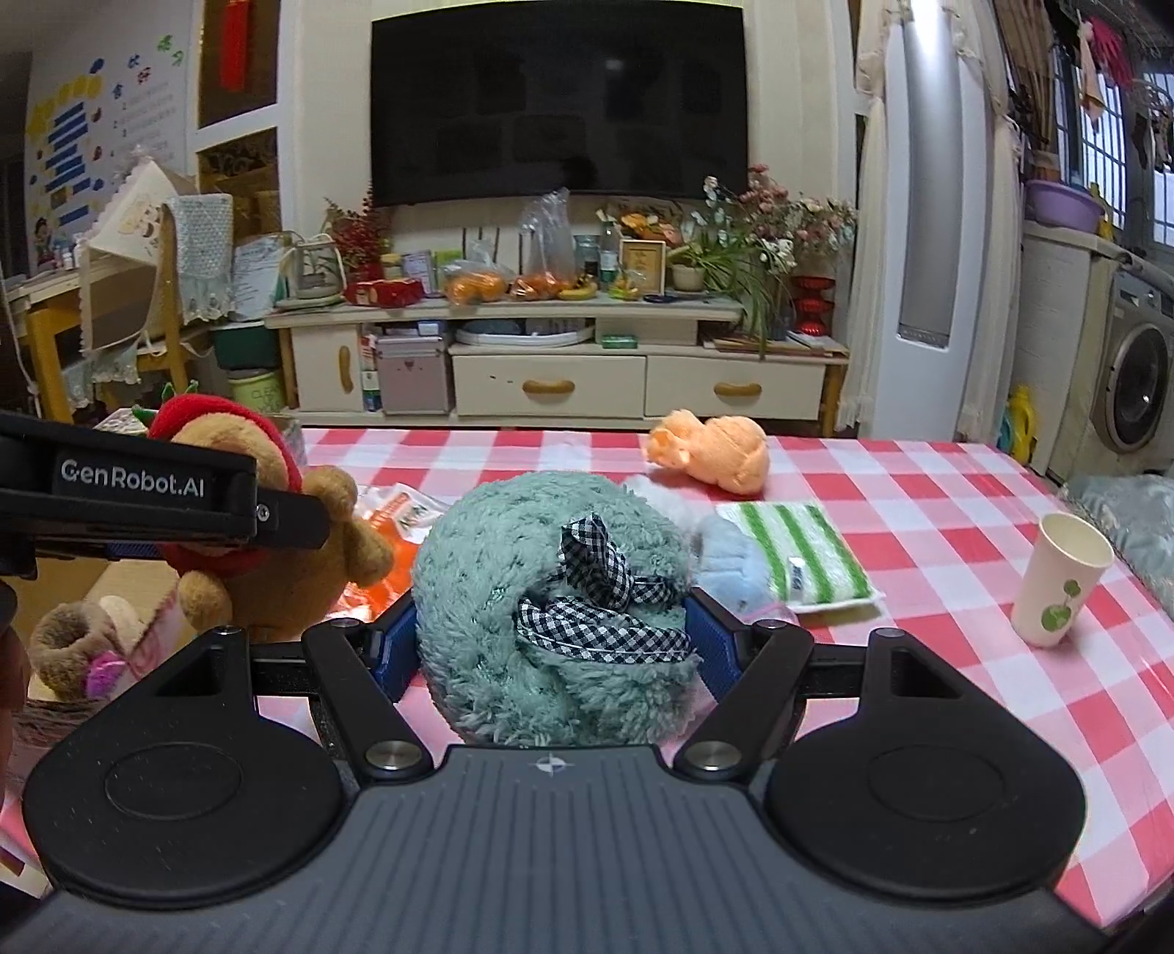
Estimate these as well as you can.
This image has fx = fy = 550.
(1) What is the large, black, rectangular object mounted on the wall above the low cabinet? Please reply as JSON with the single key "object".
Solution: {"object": "television"}
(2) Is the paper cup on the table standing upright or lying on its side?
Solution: Standing upright.
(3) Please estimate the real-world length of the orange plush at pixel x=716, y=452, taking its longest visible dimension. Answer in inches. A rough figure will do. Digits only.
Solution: 4
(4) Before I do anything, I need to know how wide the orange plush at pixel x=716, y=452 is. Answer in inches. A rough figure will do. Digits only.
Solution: 2
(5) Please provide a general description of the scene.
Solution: The photograph shows a domestic living room, with a gripper holding a fluffy plush item over a table covered in a checked cloth. Other soft toys and small household items lie around the table. Behind it are a wall-mounted screen, a low cabinet bearing fruit and plants, and a washing machine off to the right.
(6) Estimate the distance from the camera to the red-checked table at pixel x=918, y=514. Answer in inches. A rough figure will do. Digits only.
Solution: 16
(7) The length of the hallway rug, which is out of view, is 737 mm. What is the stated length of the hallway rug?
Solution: The stated length of the hallway rug is 737 mm.
